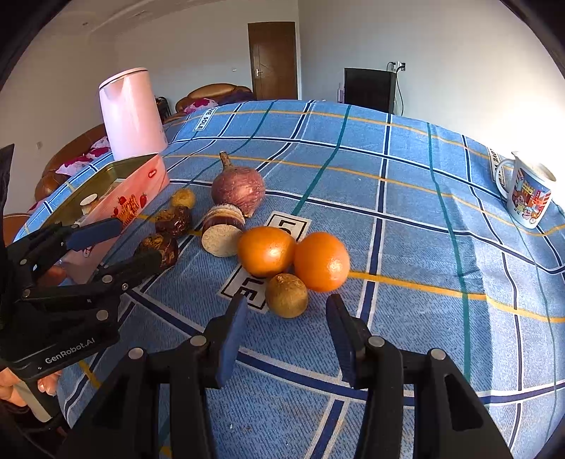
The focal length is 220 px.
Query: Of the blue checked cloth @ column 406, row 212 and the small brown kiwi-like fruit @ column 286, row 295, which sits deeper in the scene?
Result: The blue checked cloth
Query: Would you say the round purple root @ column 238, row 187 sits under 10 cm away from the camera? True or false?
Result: False
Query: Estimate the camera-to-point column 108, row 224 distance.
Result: 13.8 cm
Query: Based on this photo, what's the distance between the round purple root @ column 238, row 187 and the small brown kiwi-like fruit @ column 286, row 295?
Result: 10.5 cm
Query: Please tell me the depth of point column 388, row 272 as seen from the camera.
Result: 14.7 cm
